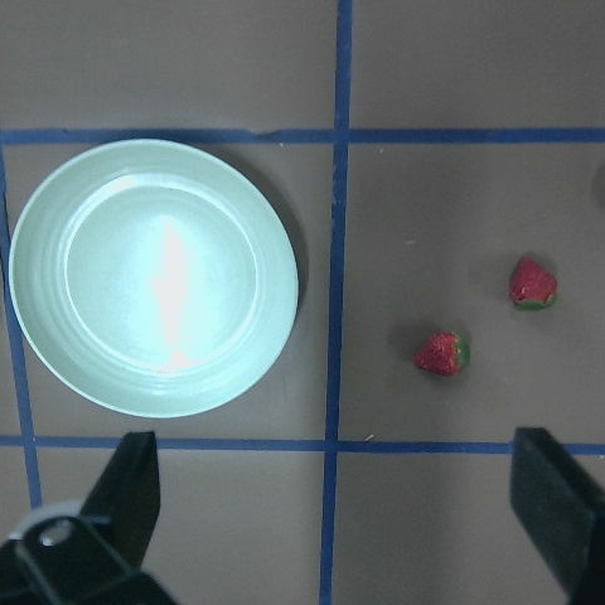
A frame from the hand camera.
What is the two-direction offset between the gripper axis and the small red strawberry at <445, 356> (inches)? right by 3.6 inches, down by 2.0 inches
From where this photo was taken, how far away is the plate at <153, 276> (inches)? 16.7 inches
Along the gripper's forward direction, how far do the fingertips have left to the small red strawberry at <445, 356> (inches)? 9.8 inches
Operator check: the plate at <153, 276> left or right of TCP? left
